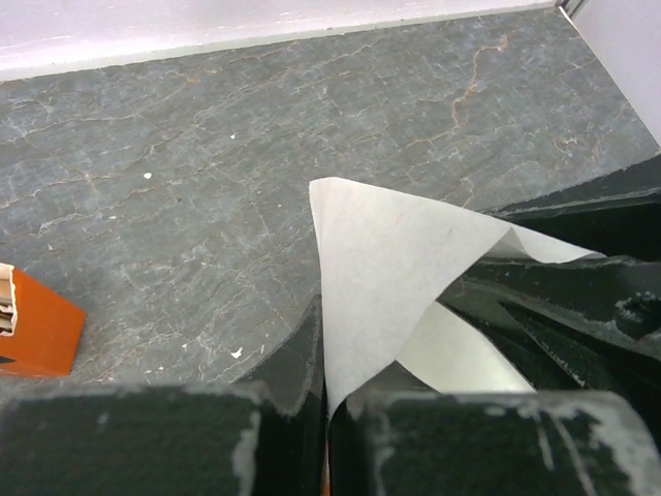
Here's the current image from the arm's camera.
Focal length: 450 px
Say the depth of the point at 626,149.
about 57.9 cm
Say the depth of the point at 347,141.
about 51.0 cm
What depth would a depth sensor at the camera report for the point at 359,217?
about 11.9 cm
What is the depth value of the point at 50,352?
about 33.1 cm
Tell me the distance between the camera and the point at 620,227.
about 9.8 cm
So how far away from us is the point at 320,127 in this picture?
about 51.2 cm
